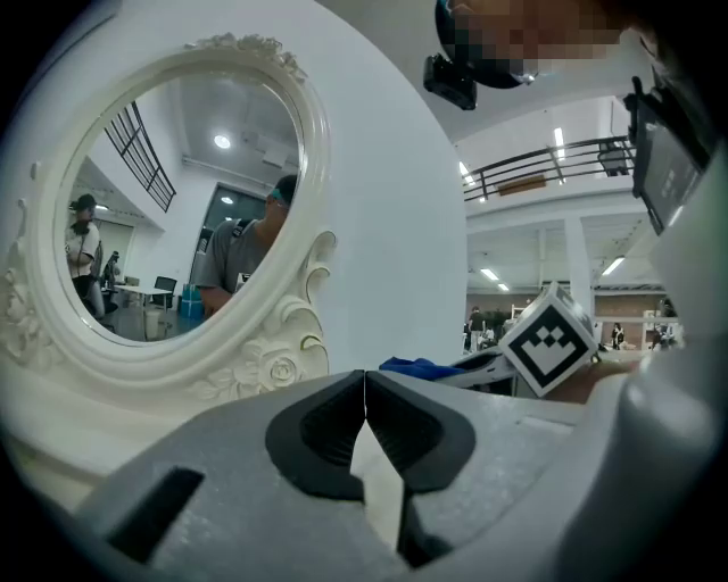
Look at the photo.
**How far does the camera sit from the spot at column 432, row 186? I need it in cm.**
I'd estimate 58.5 cm.

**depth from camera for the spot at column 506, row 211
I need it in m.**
Close to 2.088 m.

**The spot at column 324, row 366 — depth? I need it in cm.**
28.8 cm.

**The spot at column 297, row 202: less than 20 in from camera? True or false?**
true

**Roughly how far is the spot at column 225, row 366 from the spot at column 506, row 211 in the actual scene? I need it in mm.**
3276 mm

